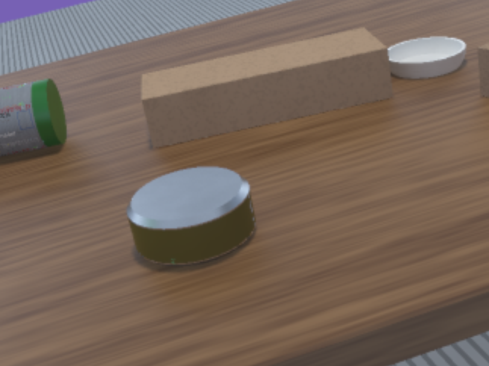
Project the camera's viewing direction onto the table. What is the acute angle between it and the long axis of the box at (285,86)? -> about 88 deg
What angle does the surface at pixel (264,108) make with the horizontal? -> about 90 deg
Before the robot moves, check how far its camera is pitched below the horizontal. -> about 25 deg
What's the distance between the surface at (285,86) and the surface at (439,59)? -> about 0.15 m
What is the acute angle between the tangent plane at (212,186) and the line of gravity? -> about 90 deg
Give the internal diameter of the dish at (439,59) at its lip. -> about 0.07 m
